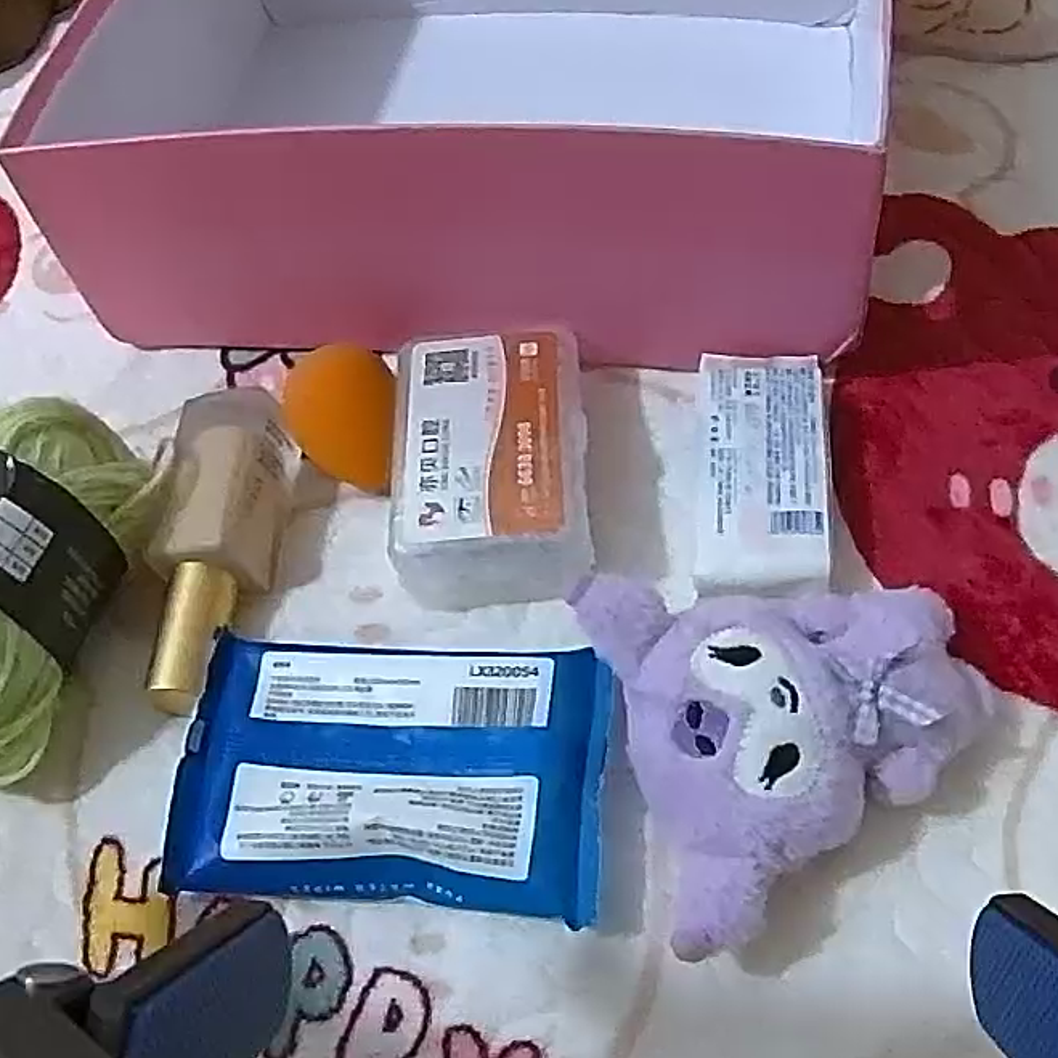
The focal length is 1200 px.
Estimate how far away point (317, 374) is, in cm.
37.2
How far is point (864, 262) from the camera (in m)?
0.34
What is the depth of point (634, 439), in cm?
38.8
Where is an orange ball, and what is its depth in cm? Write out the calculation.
Pixel: (334, 398)
Endpoints: (334, 478), (341, 343)
Size in pixels = √((341 − 334)² + (478 − 343)²) = 135 px
True size ≈ 4.5 cm
Depth = focal length × true size / size in pixels = 1200 × 4.5 / 135 = 40.0 cm
